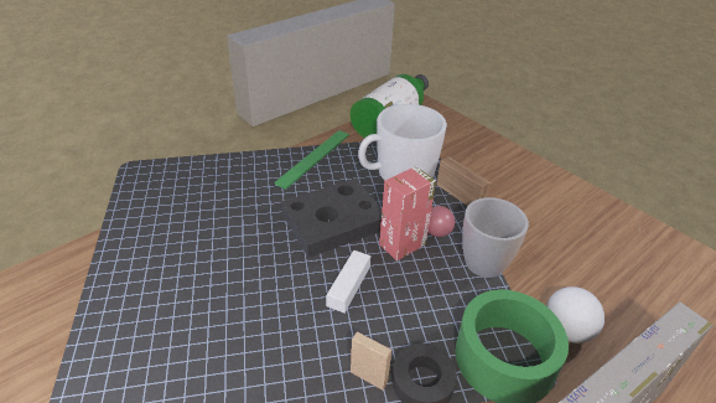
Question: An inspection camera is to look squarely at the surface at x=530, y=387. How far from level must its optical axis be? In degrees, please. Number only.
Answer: 0

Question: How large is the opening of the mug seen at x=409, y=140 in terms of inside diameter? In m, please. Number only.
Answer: 0.088

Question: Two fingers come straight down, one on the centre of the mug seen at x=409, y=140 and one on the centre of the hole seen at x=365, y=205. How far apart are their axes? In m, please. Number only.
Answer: 0.125

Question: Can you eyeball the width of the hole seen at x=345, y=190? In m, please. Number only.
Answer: 0.022

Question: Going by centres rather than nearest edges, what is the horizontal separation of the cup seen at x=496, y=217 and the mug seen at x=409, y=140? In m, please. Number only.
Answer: 0.200

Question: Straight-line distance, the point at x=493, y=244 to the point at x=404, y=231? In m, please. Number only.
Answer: 0.103

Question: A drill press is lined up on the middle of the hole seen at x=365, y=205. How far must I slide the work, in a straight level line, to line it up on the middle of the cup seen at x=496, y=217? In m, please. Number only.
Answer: 0.165

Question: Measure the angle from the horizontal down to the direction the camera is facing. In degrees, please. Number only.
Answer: 41

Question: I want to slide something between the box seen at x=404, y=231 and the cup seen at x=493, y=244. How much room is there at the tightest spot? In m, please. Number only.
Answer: 0.040

